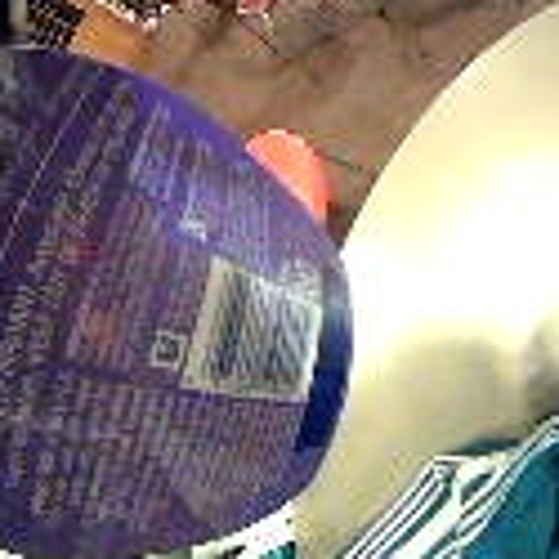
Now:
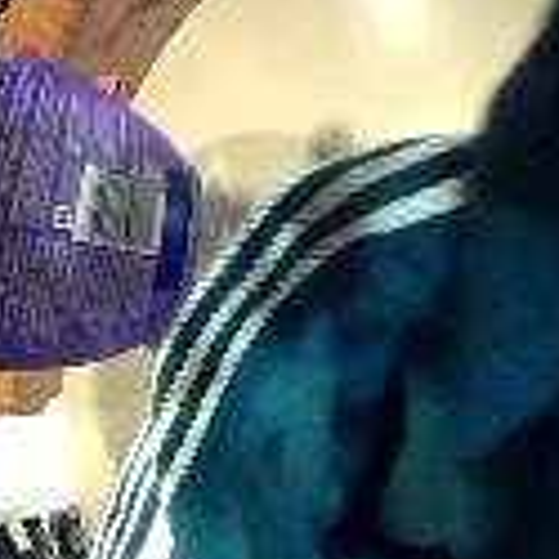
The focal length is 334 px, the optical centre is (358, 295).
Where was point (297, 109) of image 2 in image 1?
[507, 306]
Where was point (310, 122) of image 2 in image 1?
[517, 318]
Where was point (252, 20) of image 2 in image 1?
[452, 207]
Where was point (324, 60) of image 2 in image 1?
[521, 269]
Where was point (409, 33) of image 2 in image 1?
out of view
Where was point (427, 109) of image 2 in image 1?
out of view
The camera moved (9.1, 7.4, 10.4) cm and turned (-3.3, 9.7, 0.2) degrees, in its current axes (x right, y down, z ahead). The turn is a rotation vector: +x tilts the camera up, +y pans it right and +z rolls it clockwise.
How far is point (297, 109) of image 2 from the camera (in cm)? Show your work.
Match in image 1: (507, 306)
Lens distortion: too large to triangulate
Depth: about 13.1 cm
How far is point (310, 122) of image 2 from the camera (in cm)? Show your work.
Match in image 1: (517, 318)
Lens distortion: too large to triangulate
Depth: about 12.8 cm
